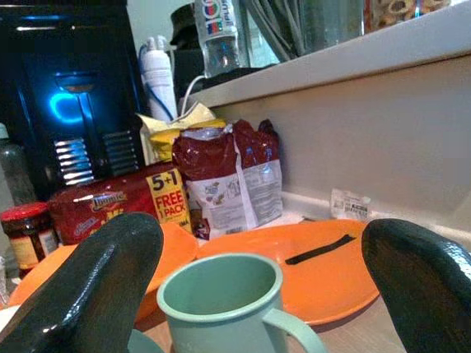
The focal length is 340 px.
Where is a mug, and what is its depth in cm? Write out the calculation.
Location: (225, 330)
Endpoints: (168, 324), (306, 324)
Size in pixels = 306 − 168 = 138 px
Real size ≈ 8.5 cm
Depth = focal length × real size ÷ size in pixels = 340 × 8.5 ÷ 138 = 20.9 cm
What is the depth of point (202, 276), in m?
0.268
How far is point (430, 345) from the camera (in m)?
0.072
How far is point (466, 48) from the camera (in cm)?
26.3
